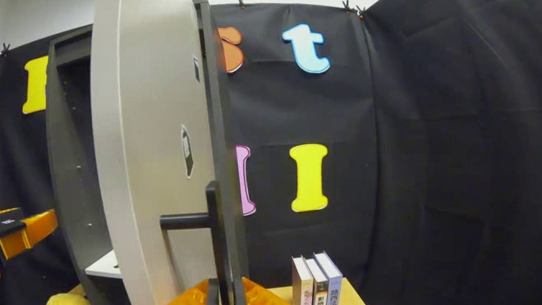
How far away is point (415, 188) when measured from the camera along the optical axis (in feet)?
2.796

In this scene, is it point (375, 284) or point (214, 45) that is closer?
point (214, 45)

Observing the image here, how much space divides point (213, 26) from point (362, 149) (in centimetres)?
81.5

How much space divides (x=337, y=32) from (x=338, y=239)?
3.317ft

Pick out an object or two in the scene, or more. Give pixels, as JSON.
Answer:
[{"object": "open cabinet door", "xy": [152, 130]}]

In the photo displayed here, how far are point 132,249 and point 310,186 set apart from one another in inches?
38.38

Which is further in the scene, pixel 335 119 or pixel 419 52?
pixel 335 119

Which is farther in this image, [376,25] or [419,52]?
[376,25]

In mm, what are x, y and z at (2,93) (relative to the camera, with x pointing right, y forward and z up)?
(-1106, 655, 311)

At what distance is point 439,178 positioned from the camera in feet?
2.437

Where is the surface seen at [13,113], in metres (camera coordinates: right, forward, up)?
(-1.056, 0.701, 0.207)

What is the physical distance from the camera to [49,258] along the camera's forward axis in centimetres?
76.0

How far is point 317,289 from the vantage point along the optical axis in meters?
0.539

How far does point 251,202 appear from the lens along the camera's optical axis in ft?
3.260

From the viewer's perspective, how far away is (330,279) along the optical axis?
0.532m

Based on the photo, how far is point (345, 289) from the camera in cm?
77.9

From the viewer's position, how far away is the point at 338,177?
1.043 m

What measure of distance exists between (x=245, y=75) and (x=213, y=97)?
61.0cm
